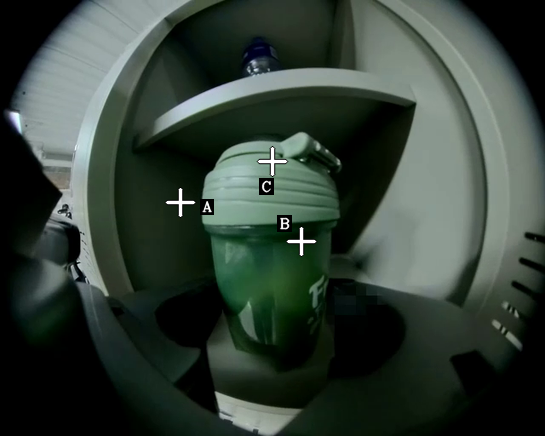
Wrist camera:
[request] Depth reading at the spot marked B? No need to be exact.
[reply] ~6 centimeters.
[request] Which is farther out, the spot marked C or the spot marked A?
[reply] The spot marked A.
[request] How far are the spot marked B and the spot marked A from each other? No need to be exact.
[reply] ~20 centimeters.
